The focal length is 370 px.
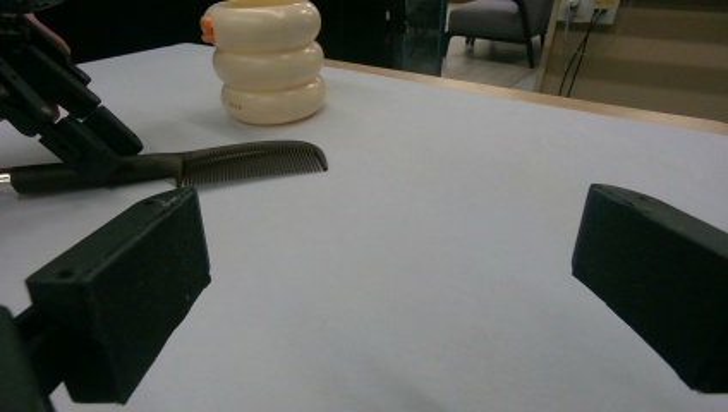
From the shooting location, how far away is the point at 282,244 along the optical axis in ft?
0.69

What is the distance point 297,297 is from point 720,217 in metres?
0.25

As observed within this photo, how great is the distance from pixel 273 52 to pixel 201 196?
142mm

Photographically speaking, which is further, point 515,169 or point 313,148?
point 313,148

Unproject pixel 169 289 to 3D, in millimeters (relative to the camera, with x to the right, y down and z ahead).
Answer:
(-39, 17, 75)

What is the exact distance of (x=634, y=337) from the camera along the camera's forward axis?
0.15 metres

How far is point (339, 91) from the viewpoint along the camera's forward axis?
0.44 m

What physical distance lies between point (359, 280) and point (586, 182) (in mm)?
176

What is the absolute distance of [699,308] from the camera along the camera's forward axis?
64mm

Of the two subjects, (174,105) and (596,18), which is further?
(596,18)

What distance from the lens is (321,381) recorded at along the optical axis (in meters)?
0.14

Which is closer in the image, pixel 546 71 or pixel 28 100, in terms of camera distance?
pixel 28 100

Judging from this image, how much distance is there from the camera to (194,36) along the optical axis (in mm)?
1342

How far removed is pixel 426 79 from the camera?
53.4 centimetres

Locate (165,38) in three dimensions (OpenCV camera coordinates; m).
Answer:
(-0.677, -0.580, 1.272)

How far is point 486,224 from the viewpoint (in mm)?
220

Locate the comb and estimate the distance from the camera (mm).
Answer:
(249,160), 284 mm

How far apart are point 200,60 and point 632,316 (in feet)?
2.10

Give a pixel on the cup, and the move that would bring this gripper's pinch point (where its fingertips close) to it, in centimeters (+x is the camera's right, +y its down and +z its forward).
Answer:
(268, 59), offset (-8.9, -13.4, 20.3)
